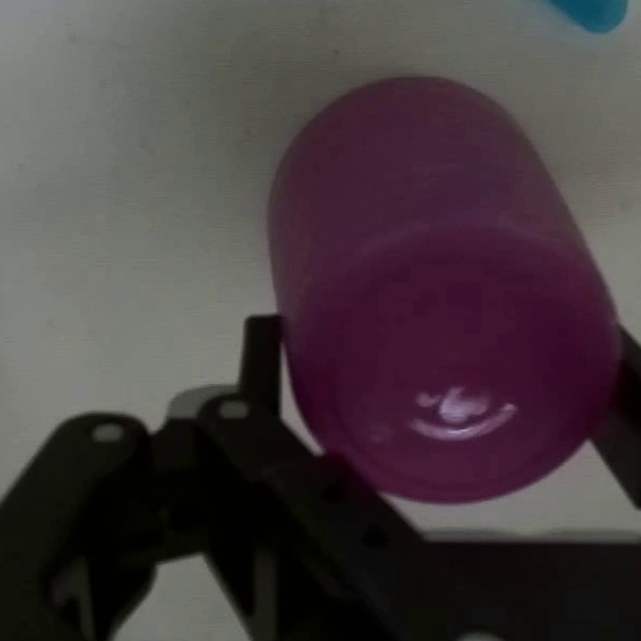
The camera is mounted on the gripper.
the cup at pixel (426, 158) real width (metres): 0.058
